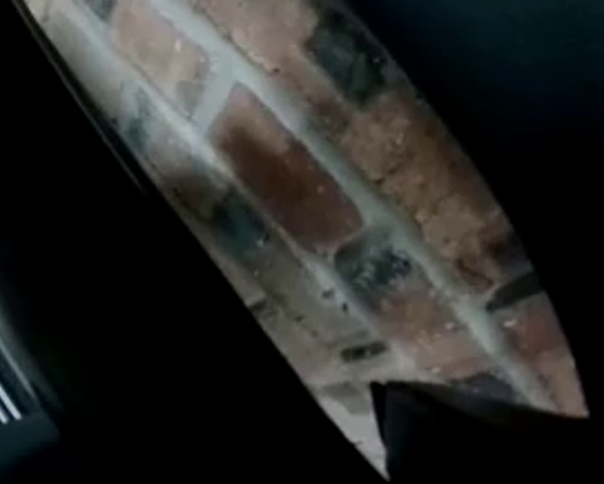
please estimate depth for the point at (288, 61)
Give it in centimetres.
14.2 cm
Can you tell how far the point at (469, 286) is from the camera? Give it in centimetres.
16.4 cm
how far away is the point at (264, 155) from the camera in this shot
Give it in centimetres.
17.8 cm
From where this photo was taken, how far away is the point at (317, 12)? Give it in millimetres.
124 mm
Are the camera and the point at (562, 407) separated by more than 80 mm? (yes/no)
yes
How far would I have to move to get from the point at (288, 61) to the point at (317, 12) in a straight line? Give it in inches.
1.0 in
